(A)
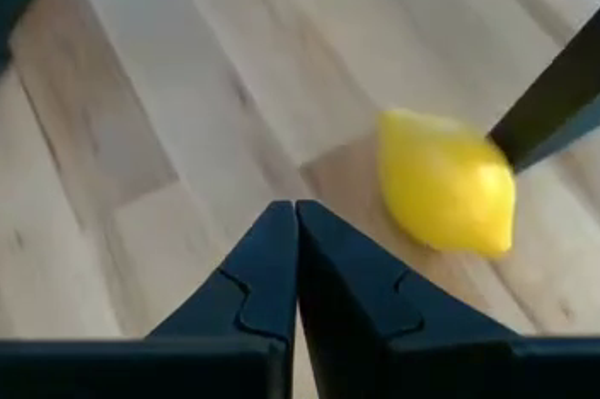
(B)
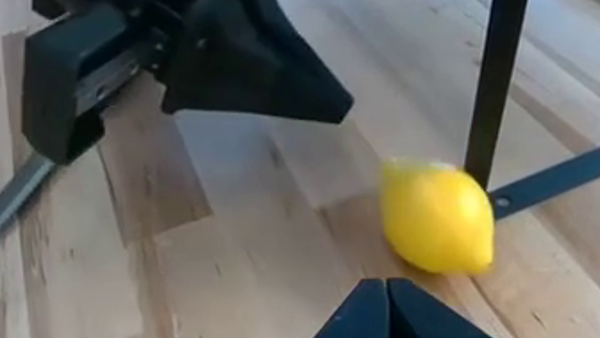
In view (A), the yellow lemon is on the right.
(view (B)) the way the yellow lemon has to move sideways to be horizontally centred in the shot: left.
